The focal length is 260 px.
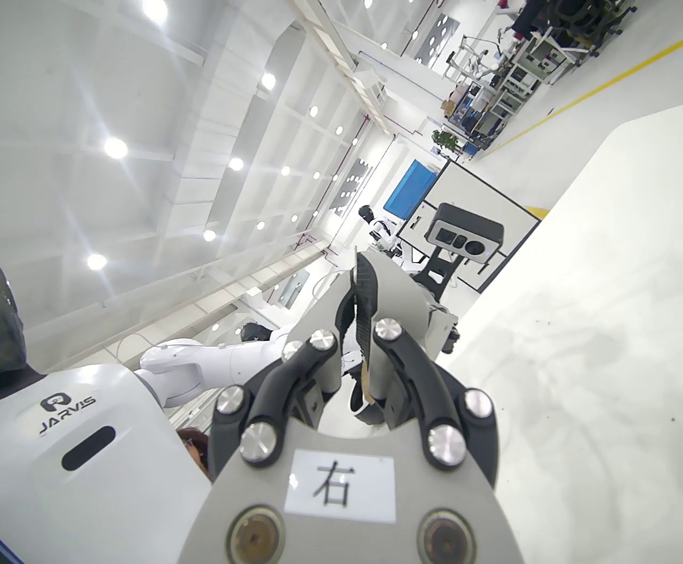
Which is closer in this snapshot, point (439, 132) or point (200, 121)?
point (200, 121)

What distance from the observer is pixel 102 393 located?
1.142ft

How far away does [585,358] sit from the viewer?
0.255m

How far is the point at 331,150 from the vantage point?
19.923ft

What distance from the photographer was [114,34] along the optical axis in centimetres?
199.4

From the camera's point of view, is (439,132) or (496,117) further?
(439,132)

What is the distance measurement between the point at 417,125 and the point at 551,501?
24.321ft

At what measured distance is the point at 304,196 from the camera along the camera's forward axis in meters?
6.248

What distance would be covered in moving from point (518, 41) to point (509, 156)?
2038 mm

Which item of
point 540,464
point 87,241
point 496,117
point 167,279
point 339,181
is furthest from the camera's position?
point 339,181

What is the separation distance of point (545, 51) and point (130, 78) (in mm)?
5807

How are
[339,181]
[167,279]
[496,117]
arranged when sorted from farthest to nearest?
[339,181] → [496,117] → [167,279]

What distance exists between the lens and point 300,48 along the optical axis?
153.32 inches

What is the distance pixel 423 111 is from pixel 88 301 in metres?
6.865

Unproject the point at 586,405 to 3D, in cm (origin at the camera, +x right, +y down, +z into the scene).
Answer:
(22.6, 12.9, 22.5)

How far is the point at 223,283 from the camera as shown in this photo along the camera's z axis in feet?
18.148

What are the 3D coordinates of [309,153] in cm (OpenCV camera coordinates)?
(-80.1, -253.3, 553.9)

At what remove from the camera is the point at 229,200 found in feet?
14.548

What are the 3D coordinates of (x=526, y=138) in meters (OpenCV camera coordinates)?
(2.889, -2.084, 3.969)

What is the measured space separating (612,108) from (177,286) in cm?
614.5

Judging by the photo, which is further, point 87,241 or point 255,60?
point 255,60

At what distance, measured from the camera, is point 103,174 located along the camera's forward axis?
2.623 m

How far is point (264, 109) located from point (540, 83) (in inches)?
209.34
